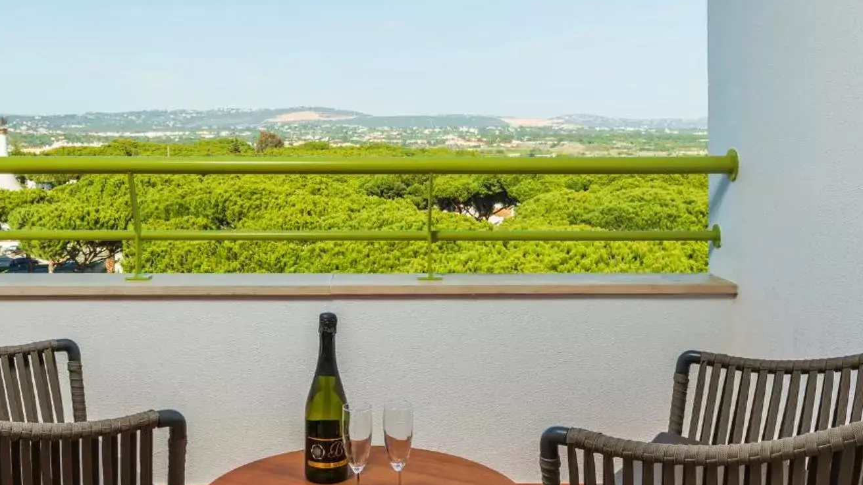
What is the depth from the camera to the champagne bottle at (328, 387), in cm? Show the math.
Opposite edges: (326, 312), (326, 484)
Actual size parallel to the image plane ≈ 36.0 cm
Size in pixels = 484 − 312 = 172 px
Focal length ≈ 860 px
Depth = focal length × actual size / size in pixels = 860 × 36.0 / 172 = 180.0 cm
